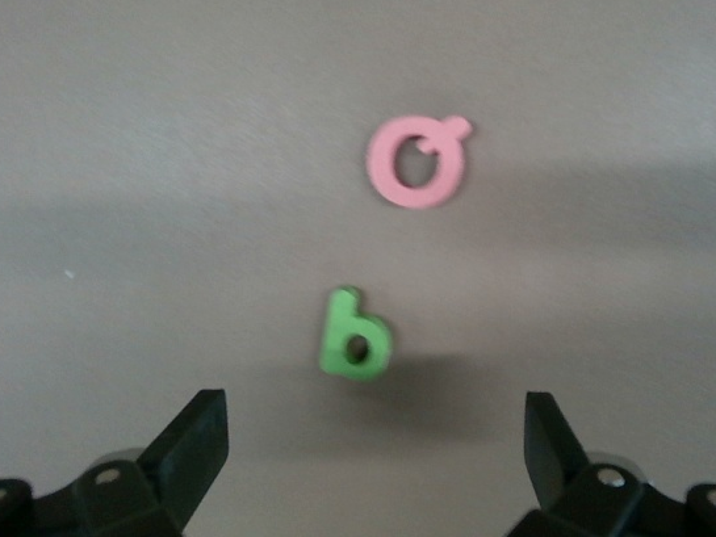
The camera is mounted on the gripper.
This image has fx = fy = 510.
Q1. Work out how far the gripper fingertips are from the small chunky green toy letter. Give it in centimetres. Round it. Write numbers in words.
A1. four centimetres

